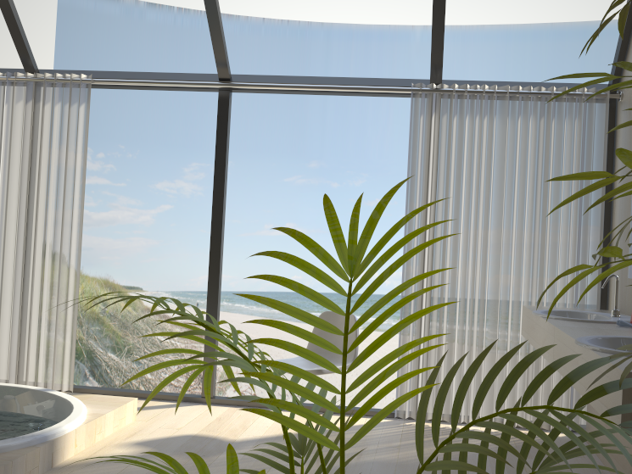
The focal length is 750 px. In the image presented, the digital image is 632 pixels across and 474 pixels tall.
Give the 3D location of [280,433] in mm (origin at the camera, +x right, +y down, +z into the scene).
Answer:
(-198, 1105, 4245)

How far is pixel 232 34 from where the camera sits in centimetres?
1505

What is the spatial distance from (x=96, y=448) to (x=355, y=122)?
1196 centimetres

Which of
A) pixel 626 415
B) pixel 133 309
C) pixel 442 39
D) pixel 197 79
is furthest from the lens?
pixel 133 309

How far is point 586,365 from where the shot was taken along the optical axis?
1.04 m

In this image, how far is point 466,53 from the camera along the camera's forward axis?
14745mm

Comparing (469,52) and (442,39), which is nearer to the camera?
(442,39)

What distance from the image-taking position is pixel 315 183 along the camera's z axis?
15172 mm

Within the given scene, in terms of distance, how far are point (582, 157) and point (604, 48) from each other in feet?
34.8

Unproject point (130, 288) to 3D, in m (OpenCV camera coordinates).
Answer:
(-3.55, 0.99, 14.55)

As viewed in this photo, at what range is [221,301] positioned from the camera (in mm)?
15042

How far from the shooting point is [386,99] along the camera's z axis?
49.4 feet

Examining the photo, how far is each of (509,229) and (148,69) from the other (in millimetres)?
11470

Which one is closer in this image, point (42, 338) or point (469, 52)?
point (42, 338)

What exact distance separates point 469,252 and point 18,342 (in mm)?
2976

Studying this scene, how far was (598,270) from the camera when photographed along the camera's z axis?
14.5 ft

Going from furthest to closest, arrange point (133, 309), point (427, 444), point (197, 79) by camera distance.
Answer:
point (133, 309) → point (197, 79) → point (427, 444)

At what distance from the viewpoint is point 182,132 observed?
48.7 feet

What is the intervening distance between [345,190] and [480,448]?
14.3 meters

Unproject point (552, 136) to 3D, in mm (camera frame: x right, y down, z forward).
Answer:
(1438, -614, 4498)

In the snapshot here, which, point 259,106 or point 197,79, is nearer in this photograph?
point 197,79

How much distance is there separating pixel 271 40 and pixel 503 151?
11.4 meters

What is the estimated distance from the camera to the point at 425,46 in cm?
1493
